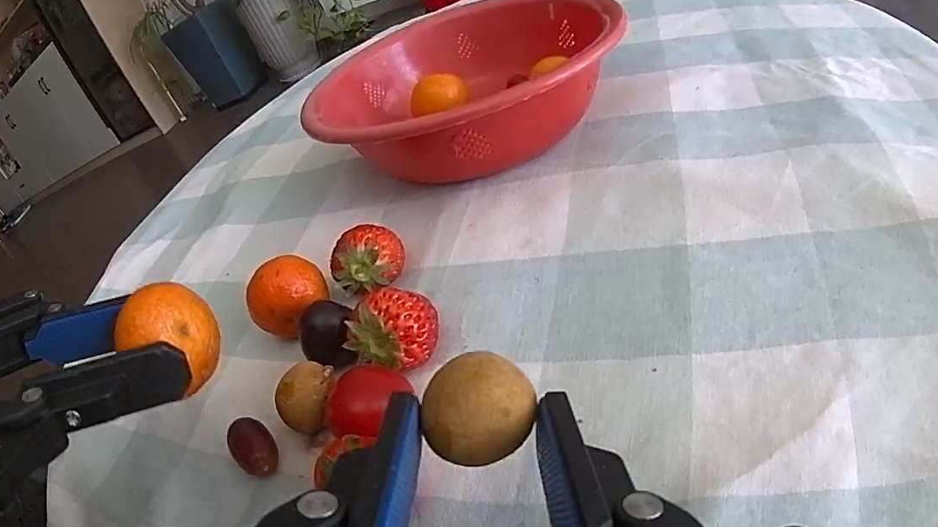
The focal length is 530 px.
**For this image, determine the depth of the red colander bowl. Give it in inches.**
13.9

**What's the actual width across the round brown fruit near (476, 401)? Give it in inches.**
1.1

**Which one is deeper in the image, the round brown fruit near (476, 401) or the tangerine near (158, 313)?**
tangerine

